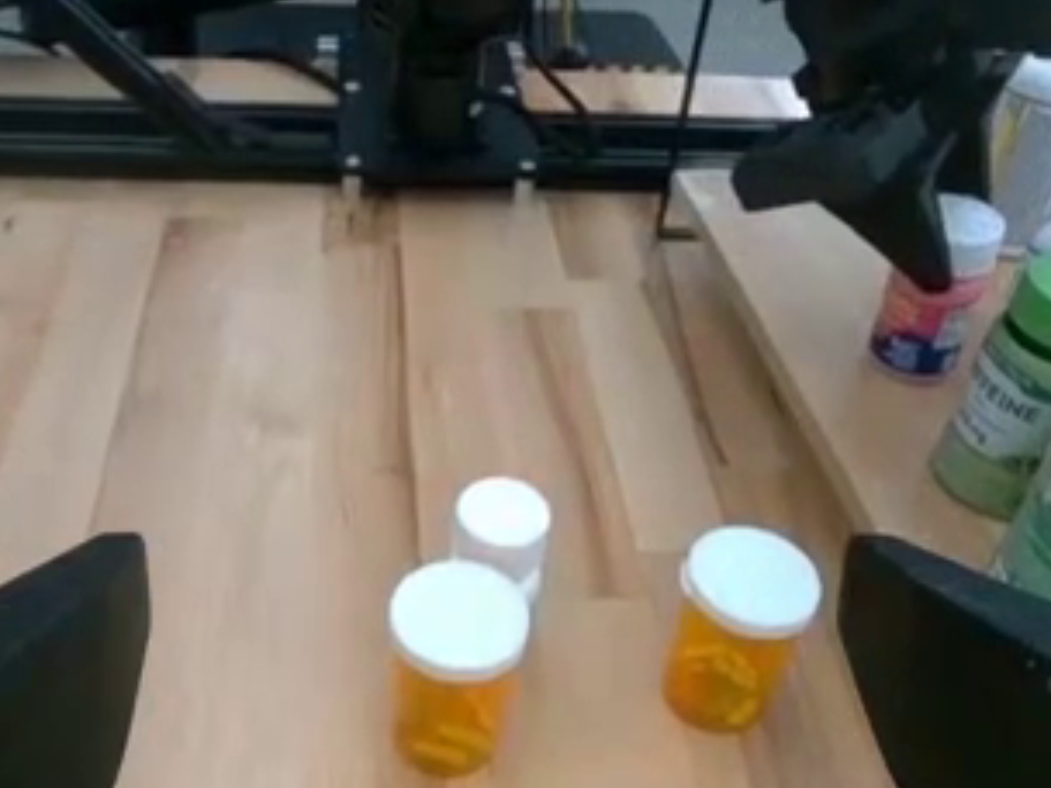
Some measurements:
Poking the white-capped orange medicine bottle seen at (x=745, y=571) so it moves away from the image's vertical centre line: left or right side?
left

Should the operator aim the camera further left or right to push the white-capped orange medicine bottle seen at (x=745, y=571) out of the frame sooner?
left

